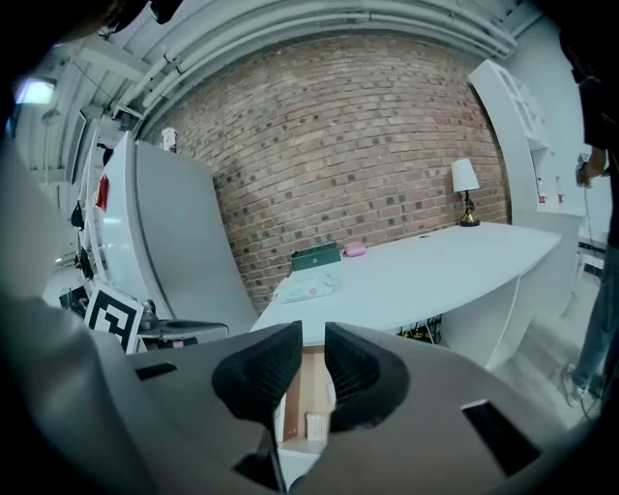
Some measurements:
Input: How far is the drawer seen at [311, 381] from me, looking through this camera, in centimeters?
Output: 38.2 cm or so.
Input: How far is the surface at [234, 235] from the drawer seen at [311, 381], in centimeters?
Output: I'd say 92.5 cm.
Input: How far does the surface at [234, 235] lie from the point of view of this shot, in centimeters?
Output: It's about 93.2 cm away.
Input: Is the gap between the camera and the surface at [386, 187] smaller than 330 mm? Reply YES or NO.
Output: NO
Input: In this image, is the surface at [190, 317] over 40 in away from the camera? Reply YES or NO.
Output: NO
